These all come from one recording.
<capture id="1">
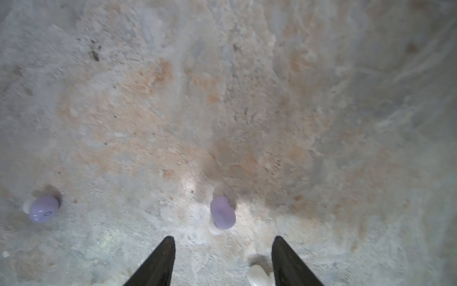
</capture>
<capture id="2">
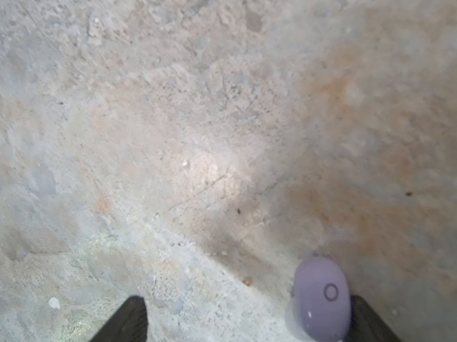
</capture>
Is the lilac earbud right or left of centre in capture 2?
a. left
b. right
b.
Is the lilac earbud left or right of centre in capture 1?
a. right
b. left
b.
